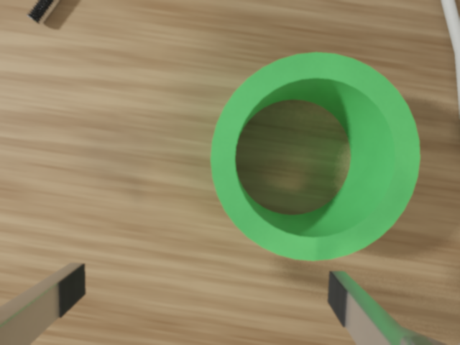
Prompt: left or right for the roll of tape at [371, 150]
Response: Right.

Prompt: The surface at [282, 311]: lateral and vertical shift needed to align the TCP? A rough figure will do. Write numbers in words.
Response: Four centimetres to the right / six centimetres down.

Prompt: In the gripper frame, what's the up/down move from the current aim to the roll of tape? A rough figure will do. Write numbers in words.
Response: Five centimetres up.

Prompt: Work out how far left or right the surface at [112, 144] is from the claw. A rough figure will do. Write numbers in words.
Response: Seven centimetres to the left.

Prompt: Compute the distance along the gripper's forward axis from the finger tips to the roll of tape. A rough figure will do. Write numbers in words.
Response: Four centimetres.

